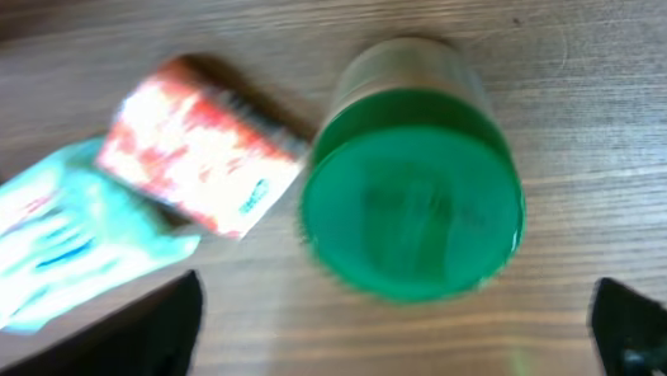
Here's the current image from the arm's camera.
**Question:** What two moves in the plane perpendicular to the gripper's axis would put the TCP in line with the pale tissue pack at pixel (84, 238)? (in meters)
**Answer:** 0.151 meters to the left, 0.051 meters down

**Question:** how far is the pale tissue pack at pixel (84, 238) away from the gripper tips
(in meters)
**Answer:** 0.182 meters

